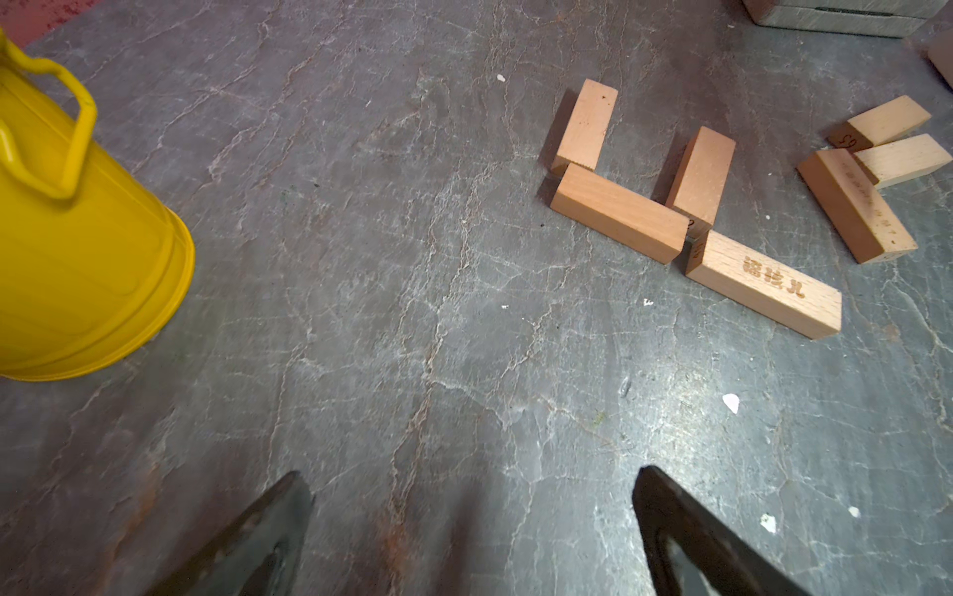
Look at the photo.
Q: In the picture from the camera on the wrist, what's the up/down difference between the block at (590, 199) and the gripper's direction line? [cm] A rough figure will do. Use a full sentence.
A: The up/down move of the end effector in its own frame that lines it up with the block at (590, 199) is 5 centimetres up.
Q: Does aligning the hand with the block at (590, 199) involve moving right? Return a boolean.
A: True
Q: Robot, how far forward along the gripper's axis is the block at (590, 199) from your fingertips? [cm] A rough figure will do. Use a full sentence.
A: For the fingertips to be even with the block at (590, 199), the arm must advance 13 centimetres.
